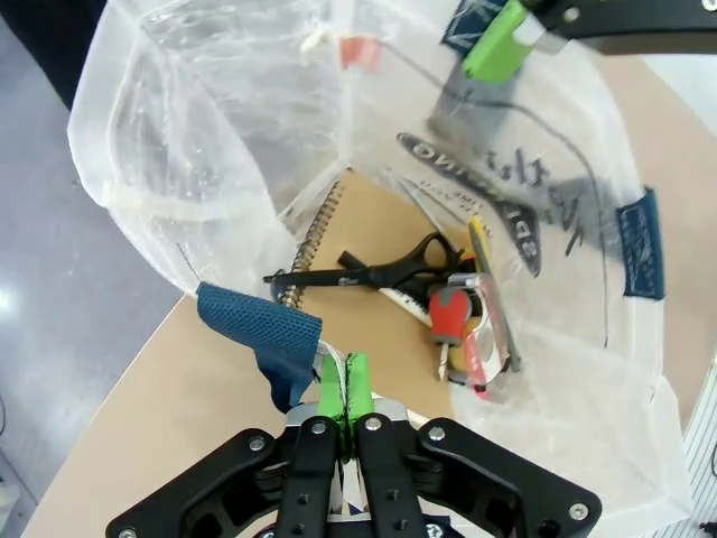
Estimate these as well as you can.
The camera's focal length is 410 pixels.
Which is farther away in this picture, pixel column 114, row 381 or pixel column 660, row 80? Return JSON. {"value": "pixel column 114, row 381"}
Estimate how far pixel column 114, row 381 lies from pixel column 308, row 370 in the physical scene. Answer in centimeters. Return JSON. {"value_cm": 136.5}
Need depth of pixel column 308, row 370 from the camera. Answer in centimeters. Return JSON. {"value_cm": 13.3}
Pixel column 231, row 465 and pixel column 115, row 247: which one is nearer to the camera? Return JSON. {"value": "pixel column 231, row 465"}
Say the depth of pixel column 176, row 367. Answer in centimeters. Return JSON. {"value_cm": 36.0}
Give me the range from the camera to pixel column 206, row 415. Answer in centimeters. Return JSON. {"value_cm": 35.1}
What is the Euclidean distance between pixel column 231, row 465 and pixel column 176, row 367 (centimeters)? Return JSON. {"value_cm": 30.5}
